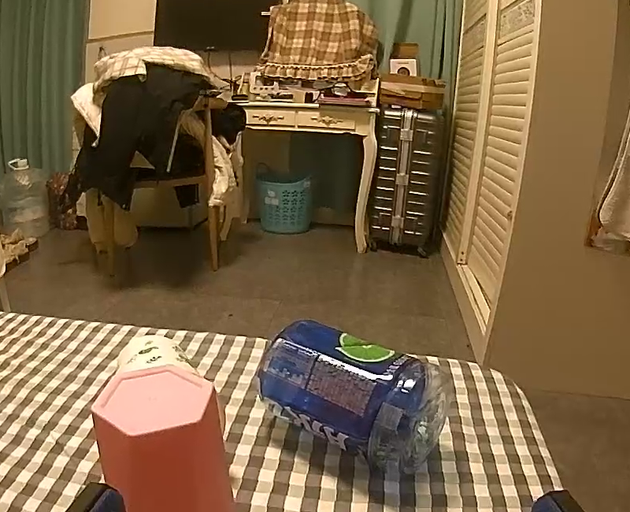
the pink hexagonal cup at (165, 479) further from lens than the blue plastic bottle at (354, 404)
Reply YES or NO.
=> NO
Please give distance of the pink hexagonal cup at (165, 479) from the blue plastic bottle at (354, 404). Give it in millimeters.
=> 125
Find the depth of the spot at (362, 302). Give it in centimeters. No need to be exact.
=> 182
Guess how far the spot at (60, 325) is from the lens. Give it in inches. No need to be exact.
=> 17
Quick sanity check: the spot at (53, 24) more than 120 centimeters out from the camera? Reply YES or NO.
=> YES
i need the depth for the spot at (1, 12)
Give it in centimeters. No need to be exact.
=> 275
